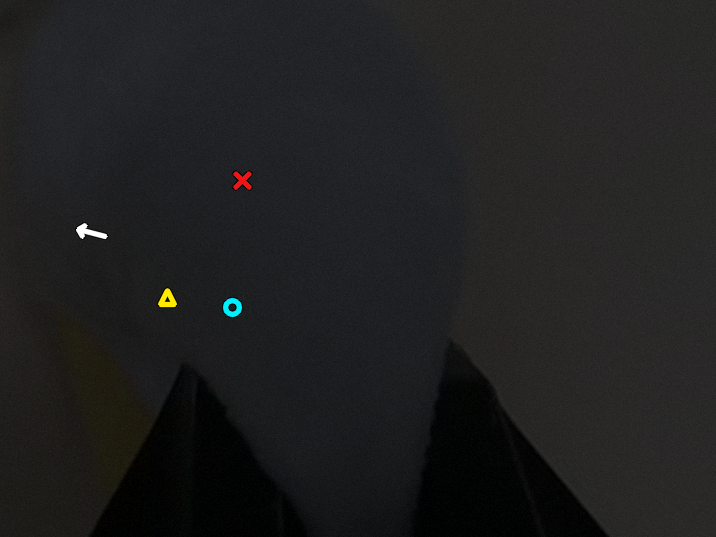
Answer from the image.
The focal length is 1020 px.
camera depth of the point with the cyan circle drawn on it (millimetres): 72
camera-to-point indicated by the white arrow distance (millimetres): 87
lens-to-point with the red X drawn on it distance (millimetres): 76
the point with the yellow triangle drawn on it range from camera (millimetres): 76
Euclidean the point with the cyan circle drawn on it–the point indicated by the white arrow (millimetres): 23
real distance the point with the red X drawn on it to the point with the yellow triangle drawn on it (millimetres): 11
